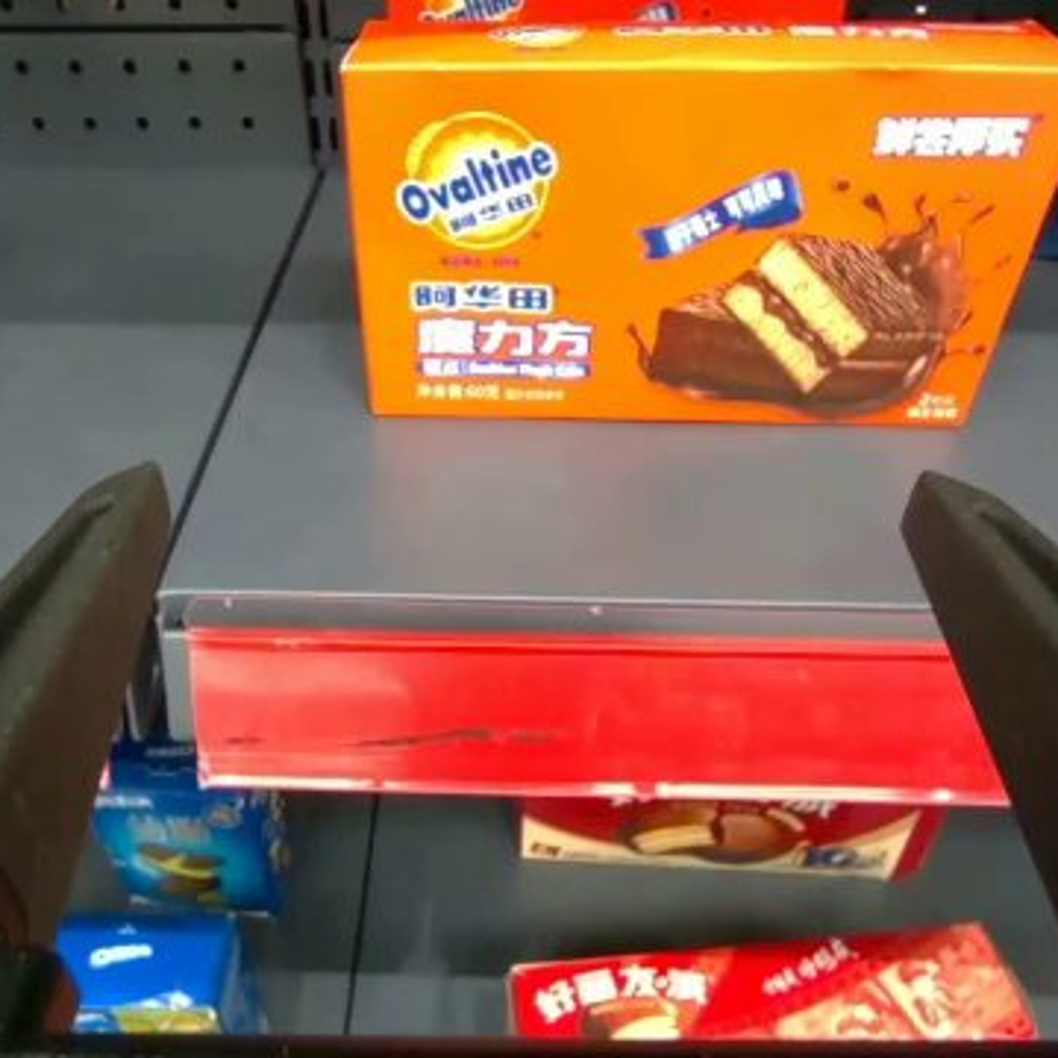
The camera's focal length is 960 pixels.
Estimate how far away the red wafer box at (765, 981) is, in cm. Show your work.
True span ≈ 25.2 cm
Opposite edges: (509, 981), (1015, 981)
Span in the image = 1015 - 509 = 506 px
Distance = focal length × true span / span in the image = 960 × 25.2 / 506 = 47.8 cm
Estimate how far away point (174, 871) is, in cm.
58.4
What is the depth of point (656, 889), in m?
0.634
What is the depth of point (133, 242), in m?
0.398
